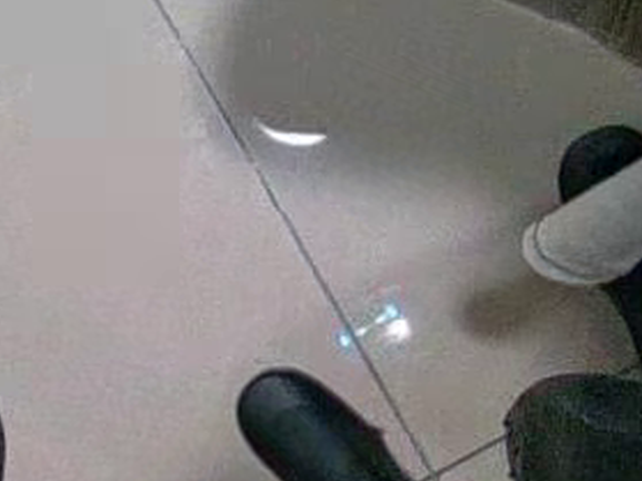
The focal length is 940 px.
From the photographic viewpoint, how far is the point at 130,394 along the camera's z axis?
2.126 feet

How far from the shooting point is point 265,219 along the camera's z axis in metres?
0.651

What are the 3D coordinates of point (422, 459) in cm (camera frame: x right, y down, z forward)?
(6.8, 15.2, 64.9)

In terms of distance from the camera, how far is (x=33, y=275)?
2.120ft

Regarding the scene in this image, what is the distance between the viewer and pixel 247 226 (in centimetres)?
65.1

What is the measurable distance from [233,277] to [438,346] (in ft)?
0.488

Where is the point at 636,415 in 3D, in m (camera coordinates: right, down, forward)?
(0.028, 0.016, 0.087)

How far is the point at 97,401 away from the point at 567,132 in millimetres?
370

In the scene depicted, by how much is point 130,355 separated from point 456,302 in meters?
0.230

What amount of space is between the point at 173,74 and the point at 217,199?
0.300ft

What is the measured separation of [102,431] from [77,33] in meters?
0.283

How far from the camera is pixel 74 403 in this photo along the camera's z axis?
646 mm

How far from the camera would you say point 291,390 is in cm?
63.4

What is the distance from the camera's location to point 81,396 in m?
0.647

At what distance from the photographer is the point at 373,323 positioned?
653 millimetres

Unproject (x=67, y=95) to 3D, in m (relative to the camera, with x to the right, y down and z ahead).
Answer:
(-0.179, -0.102, 0.648)

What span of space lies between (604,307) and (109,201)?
34.5 cm

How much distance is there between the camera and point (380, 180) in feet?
2.142
